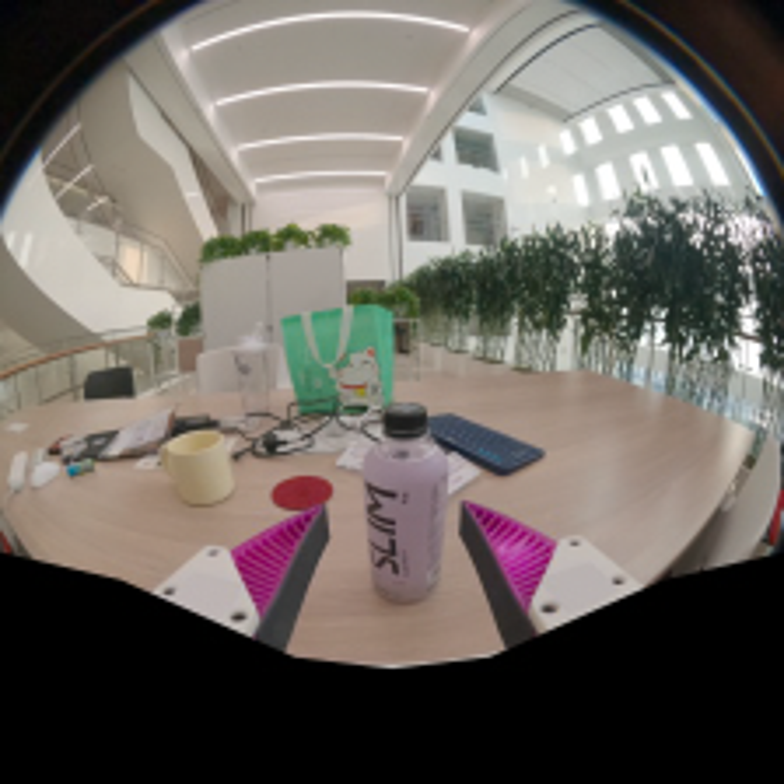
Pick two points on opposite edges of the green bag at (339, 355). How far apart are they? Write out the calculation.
Physical span ≈ 23.0 cm
Edge pixels: (335, 311), (345, 405)
Span in pixels = √((345 − 335)² + (405 − 311)²) = 95 px
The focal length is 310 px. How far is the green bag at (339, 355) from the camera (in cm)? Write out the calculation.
Depth = focal length × physical span ÷ span in pixels = 310 × 23.0 ÷ 95 = 75.1 cm
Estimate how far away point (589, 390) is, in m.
0.95
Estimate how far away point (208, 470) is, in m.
0.35
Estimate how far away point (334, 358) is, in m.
0.72
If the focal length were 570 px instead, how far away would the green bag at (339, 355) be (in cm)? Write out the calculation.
Depth = focal length × physical span ÷ span in pixels = 570 × 23.0 ÷ 95 = 138.0 cm
